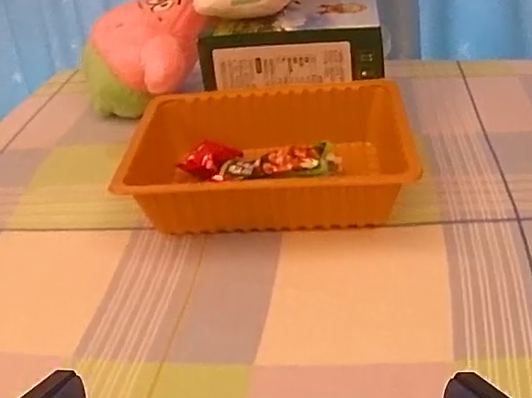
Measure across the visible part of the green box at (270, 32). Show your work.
True size ≈ 19.5 cm
Edge pixels: (199, 38), (380, 24)
Size in the image = √((380 - 199)² + (38 - 24)²) = 182 px
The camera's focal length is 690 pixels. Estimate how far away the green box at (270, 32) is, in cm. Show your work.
Distance from the camera = focal length · true size / size in the image = 690 · 19.5 / 182 = 73.9 cm
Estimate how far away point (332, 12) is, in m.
0.758
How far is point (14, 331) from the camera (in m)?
0.554
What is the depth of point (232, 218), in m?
0.619
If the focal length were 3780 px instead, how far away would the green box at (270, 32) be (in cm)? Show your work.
Distance from the camera = focal length · true size / size in the image = 3780 · 19.5 / 182 = 405.0 cm
